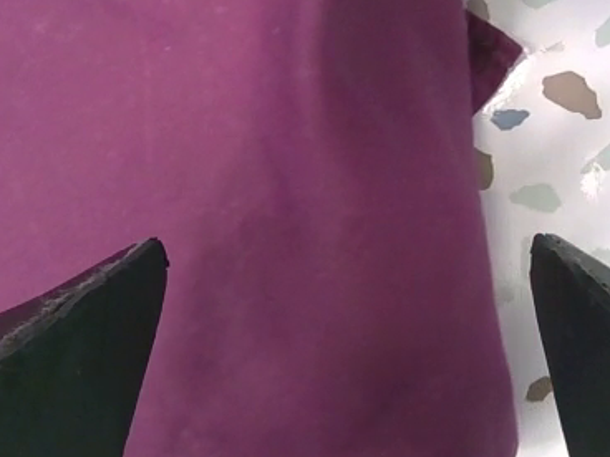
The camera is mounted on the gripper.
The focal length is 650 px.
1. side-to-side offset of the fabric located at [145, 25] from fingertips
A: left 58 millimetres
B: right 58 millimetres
A
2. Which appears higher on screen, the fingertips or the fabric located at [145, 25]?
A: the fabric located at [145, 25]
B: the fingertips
A
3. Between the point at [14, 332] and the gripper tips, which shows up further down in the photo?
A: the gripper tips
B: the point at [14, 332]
B
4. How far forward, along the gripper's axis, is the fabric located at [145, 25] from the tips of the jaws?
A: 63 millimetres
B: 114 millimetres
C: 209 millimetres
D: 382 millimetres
A
